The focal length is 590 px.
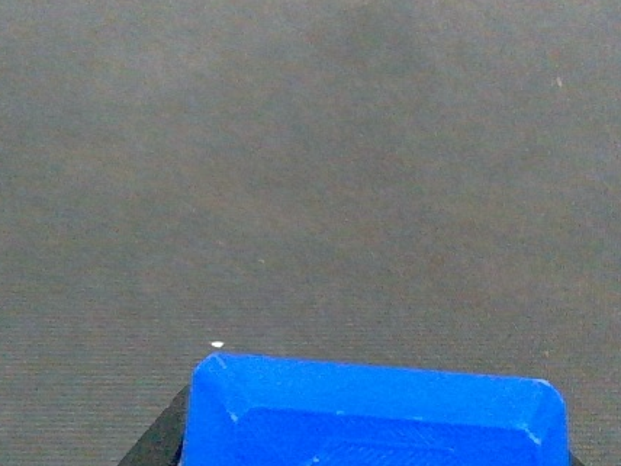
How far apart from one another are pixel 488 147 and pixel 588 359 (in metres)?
0.142

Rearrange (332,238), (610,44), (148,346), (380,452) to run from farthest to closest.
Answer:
(610,44)
(332,238)
(148,346)
(380,452)

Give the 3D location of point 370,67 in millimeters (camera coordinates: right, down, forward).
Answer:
(41, -114, 407)

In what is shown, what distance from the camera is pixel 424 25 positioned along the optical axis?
1.439ft

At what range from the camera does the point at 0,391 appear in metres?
0.260

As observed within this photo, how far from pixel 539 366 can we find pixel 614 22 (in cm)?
30.2

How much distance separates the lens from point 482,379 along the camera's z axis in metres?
0.072

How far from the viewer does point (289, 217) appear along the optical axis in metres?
0.323

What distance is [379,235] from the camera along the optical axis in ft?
1.036

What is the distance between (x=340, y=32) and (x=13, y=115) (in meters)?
0.232

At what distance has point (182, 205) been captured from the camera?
32.8cm

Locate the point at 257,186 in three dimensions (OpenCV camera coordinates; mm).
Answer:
(-31, -27, 338)

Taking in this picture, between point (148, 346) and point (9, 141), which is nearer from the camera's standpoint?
point (148, 346)

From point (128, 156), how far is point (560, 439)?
0.324m

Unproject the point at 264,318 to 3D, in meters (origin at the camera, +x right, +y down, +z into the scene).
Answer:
(-0.023, 0.042, 0.284)

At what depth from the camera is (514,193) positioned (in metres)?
0.336

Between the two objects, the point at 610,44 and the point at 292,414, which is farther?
the point at 610,44

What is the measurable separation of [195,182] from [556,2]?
319mm

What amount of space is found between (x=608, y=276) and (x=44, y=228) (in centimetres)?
30.0

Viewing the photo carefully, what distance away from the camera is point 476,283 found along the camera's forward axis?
298 millimetres

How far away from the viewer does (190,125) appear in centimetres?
36.9

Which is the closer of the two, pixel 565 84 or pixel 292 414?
pixel 292 414

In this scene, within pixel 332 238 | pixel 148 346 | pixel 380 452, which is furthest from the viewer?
pixel 332 238
